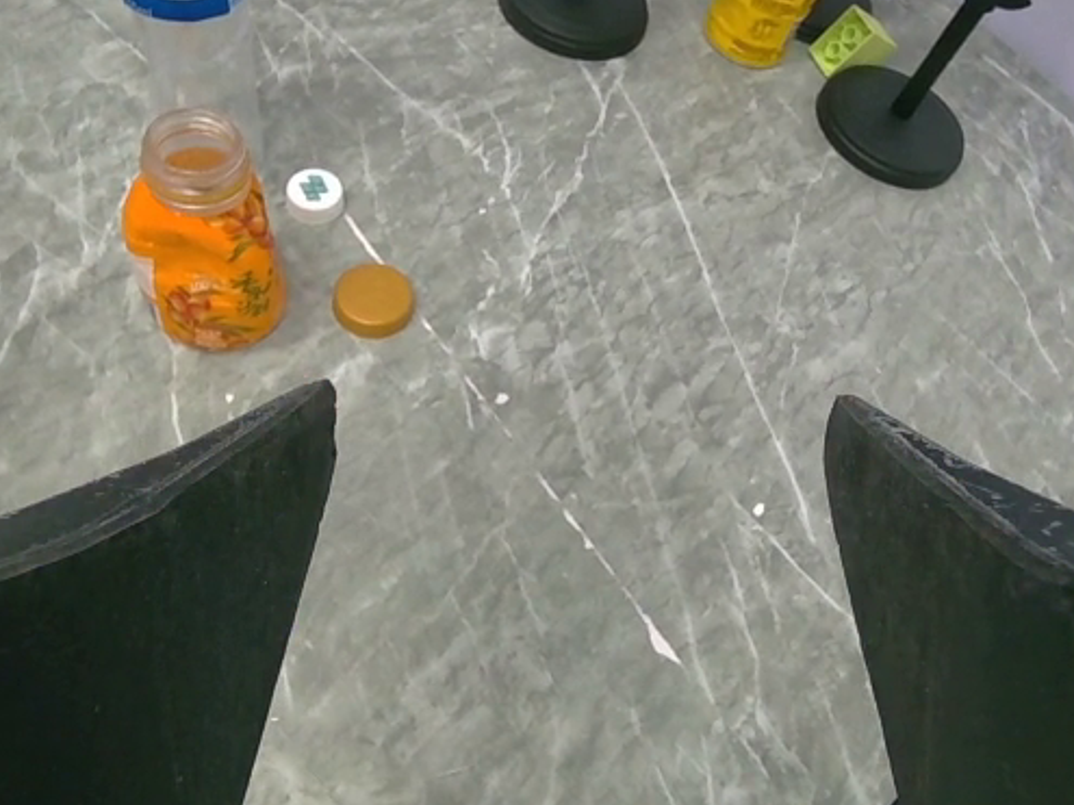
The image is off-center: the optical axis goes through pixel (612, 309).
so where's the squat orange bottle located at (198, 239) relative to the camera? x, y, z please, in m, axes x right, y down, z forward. (-0.169, -0.028, 0.344)
